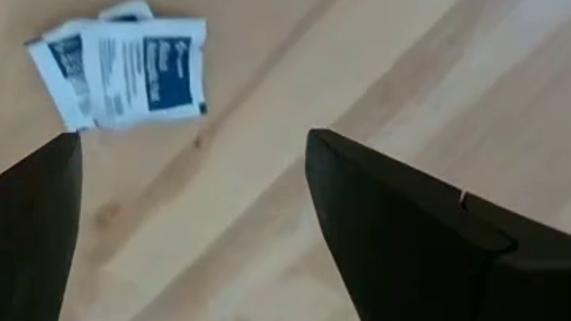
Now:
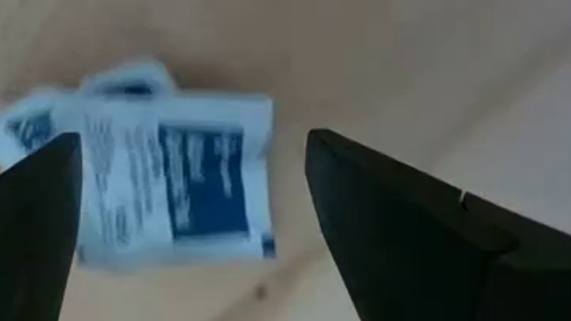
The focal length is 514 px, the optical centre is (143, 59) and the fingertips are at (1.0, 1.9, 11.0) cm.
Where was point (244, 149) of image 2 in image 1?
[190, 49]
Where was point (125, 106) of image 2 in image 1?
[123, 29]
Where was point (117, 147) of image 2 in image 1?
[117, 56]
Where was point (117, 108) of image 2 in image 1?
[118, 30]
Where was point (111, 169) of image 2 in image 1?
[112, 71]
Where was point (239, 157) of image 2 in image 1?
[188, 54]
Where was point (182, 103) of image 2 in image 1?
[156, 24]
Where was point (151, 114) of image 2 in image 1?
[138, 33]
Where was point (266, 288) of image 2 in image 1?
[201, 140]
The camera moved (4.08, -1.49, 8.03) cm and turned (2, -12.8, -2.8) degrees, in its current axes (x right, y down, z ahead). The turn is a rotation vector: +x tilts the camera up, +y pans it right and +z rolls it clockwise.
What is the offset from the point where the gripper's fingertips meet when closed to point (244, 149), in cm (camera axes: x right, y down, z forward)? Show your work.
Match in image 1: (190, 49)
Lens distortion: small
Without the rotation = (190, 49) rotated by (-2, 12.8, 2.8) degrees = (310, 72)
Shift in y = 72 - 149 = -77 px
Pixels from centre = 72 - 59 = 13 px
Depth = (focal length * move down - pixels from centre * move ahead) / shift = (514 * (-1.49) - 13 * 8.03) / (-77) = (-765.86 - 104.39) / (-77) = -870.25 / (-77) = 11.3 cm
Right of the camera = (x - centre x) * depth / focal length = (244 - 143) * 11.3 / 514 = 2.2 cm
Down from the camera = (y - centre y) * depth / focal length = (149 - 59) * 11.3 / 514 = 2.0 cm
Offset = (right, down, depth) - fingertips = (2.2, 2.0, 11.3) - (1.0, 1.9, 11.0) = (1.2, 0.1, 0.3) cm
Between the fingers? yes
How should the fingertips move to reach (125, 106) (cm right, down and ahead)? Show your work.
Match in image 1: (123, 29)
Lens distortion: small
Without the rotation = (123, 29) rotated by (-2, 12.8, 2.8) degrees = (240, 49)
Shift in x = 240 - 125 = 115 px
Pixels from centre = 240 - 143 = 97 px
Depth = (focal length * move right - pixels from centre * move ahead) / shift = (514 * 4.08 - 97 * 8.03) / 115 = (2097.12 - 778.91) / 115 = 1318.21 / 115 = 11.5 cm
Right of the camera = (x - centre x) * depth / focal length = (125 - 143) * 11.5 / 514 = -0.4 cm
Down from the camera = (y - centre y) * depth / focal length = (106 - 59) * 11.5 / 514 = 1.1 cm
Offset = (right, down, depth) - fingertips = (-0.4, 1.1, 11.5) - (1.0, 1.9, 11.0) = (-1.4, -0.8, 0.5) cm
Between the fingers? maybe
